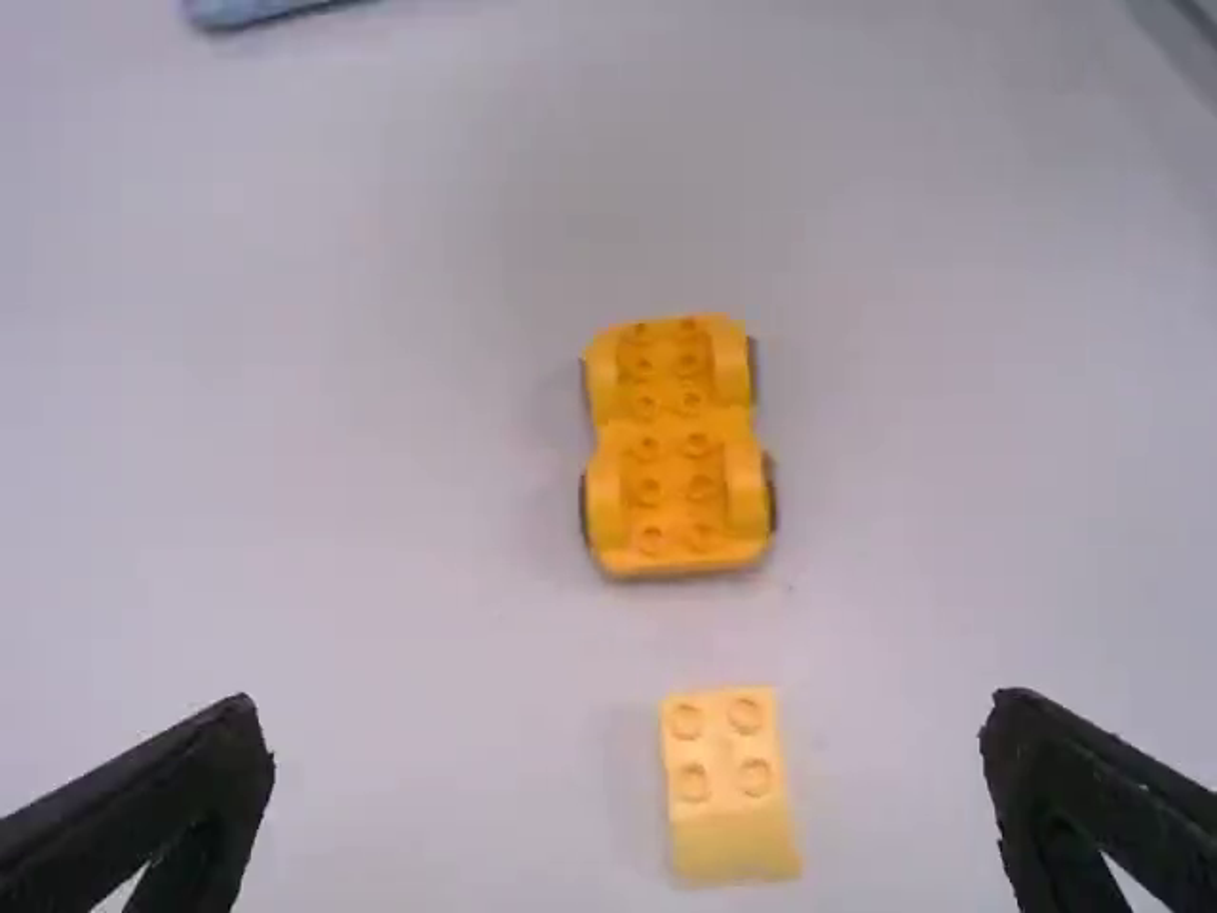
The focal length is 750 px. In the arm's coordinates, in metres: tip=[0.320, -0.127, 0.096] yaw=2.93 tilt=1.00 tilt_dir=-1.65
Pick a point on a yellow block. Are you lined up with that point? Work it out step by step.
Yellow block: pixel (677, 485)
Spot straight below the gripper: (720, 813)
Gap right in the image ≈ -0.007 m
Gap up in the image ≈ 0.095 m
Image right, in the arm's axes = (cos(yaw), sin(yaw)) = (cos(2.93), sin(2.93)) = (-0.978, 0.210)
Image up, in the arm's axes = (-sin(yaw), cos(yaw)) = (-0.210, -0.978)
Move = gap right · image right + gap up · image up = -0.007 · (-0.978, 0.210) + 0.095 · (-0.210, -0.978) = (-0.013, -0.094) m
New position = tip + move = (0.320, -0.127) + (-0.013, -0.094) = (0.307, -0.221) m
Length of the move = √((-0.013)² + (-0.094)²) = 0.095 m
Lined up (within 0.02 m)? 0.095 ≥ 0.02, so no
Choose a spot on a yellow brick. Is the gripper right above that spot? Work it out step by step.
Yellow brick: pixel (729, 807)
Spot straight below the gripper: (720, 813)
Gap right in the image ≈ 0.002 m
Gap up in the image ≈ 0.001 m
Image right, in the arm's axes = (cos(yaw), sin(yaw)) = (cos(2.93), sin(2.93)) = (-0.978, 0.210)
Image up, in the arm's axes = (-sin(yaw), cos(yaw)) = (-0.210, -0.978)
Move = gap right · image right + gap up · image up = 0.002 · (-0.978, 0.210) + 0.001 · (-0.210, -0.978) = (-0.002, -0.001) m
New position = tip + move = (0.320, -0.127) + (-0.002, -0.001) = (0.318, -0.128) m
Length of the move = √((-0.002)² + (-0.001)²) = 0.002 m
Lined up (within 0.02 m)? 0.002 < 0.02, so yes
